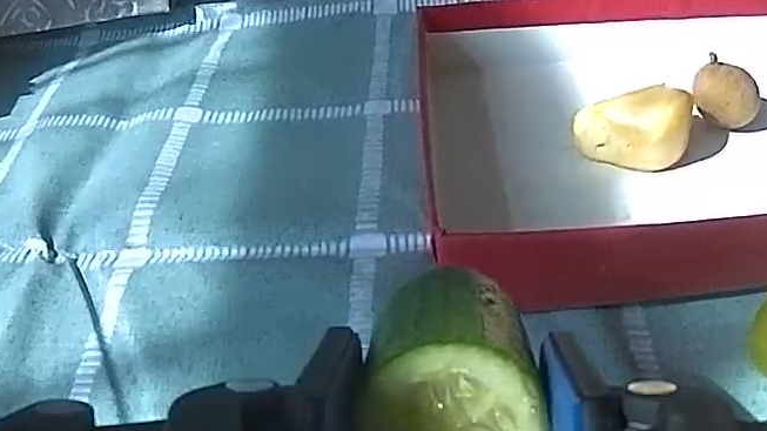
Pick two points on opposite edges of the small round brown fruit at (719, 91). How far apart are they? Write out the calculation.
Physical size ≈ 3.1 cm
Opposite edges: (694, 78), (758, 112)
Apparent size = sqrt((758 - 694)^2 + (112 - 78)^2) = 72 px
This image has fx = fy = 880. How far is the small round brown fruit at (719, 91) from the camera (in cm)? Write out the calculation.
Distance from the camera = focal length * physical size / apparent size = 880 * 3.1 / 72 = 37.9 cm
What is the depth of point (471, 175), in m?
0.348
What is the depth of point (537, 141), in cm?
36.6
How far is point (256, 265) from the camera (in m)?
0.307
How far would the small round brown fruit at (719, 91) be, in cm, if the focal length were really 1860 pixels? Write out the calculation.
Distance from the camera = focal length * physical size / apparent size = 1860 * 3.1 / 72 = 80.1 cm
